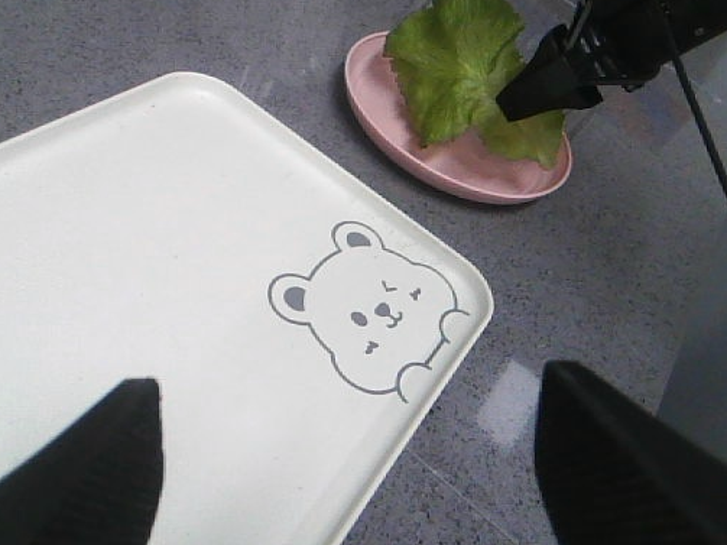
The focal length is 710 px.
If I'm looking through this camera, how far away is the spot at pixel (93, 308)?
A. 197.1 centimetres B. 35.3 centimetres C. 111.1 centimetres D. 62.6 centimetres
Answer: B.
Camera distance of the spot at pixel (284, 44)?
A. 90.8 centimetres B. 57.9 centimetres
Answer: B.
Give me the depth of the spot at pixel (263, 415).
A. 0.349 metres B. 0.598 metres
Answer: A.
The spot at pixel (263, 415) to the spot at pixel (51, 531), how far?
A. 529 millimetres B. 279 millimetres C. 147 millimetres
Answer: B.
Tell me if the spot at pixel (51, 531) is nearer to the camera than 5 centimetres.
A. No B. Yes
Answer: A.
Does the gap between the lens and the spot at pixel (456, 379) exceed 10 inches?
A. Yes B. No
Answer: A.
